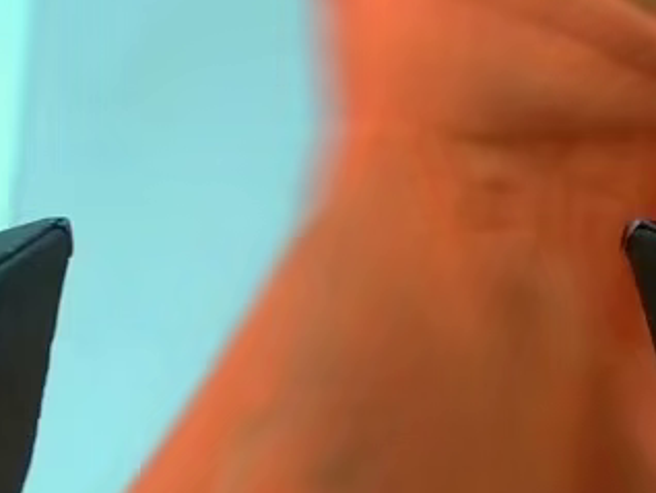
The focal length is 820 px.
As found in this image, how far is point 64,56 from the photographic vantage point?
0.368m

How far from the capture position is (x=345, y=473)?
0.169m

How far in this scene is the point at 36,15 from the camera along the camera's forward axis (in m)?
0.392

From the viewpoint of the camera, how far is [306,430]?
0.174 m

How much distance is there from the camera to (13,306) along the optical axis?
0.079 metres

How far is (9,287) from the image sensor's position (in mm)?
79
